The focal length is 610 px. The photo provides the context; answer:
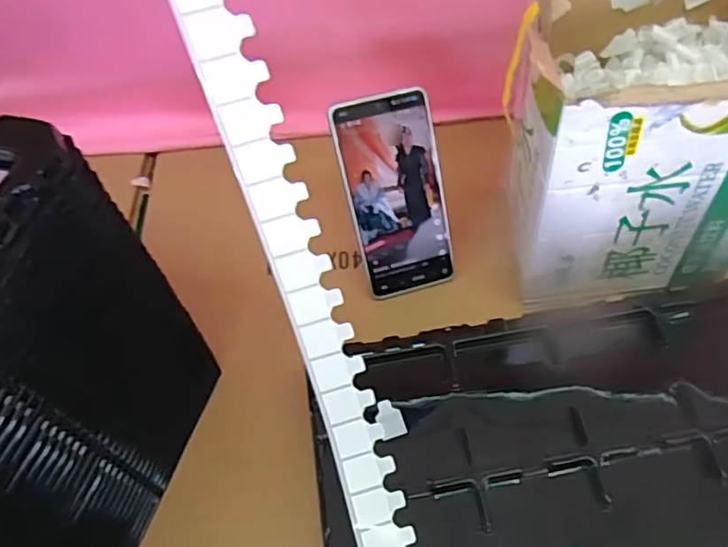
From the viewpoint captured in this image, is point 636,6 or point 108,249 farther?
point 636,6

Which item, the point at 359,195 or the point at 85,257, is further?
the point at 359,195

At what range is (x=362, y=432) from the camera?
0.347 m

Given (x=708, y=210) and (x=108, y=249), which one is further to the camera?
(x=708, y=210)

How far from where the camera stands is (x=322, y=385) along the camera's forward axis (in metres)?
0.351

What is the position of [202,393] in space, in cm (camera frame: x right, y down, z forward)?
(-12.5, 9.6, 49.3)

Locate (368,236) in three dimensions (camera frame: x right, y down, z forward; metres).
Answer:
(0.006, -0.030, 0.517)

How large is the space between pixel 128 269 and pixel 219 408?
6.35 inches

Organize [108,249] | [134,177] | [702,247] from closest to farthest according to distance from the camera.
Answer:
[108,249] < [702,247] < [134,177]

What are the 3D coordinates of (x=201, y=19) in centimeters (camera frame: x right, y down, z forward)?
(-7.1, -11.3, 29.8)

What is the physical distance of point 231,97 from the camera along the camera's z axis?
314 millimetres

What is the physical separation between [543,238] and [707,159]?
0.121 m

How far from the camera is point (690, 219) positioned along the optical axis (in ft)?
1.463

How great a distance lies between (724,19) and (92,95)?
1.949 ft

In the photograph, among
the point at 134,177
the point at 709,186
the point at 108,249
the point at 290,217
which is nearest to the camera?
the point at 290,217

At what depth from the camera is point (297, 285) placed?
34.5cm

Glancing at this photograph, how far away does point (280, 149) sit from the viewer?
1.074 feet

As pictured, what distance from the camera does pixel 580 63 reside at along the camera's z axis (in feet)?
1.540

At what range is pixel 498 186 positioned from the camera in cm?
53.5

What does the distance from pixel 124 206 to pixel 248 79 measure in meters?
0.359

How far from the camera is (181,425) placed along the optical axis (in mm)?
473

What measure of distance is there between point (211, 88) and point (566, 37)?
297 mm

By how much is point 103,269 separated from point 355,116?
213mm
